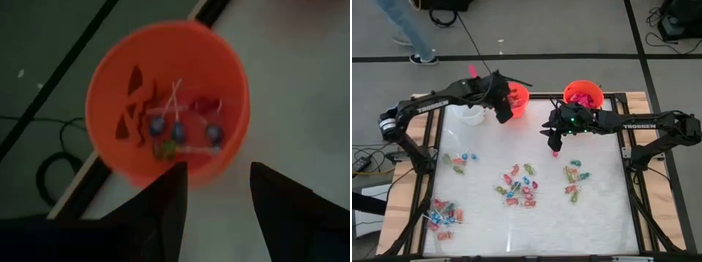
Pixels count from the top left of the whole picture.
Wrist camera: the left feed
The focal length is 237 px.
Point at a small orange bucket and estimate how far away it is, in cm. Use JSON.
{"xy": [166, 95], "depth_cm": 30.6}
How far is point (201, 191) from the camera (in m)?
0.289
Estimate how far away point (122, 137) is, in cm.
24.6
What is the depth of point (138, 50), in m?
0.235
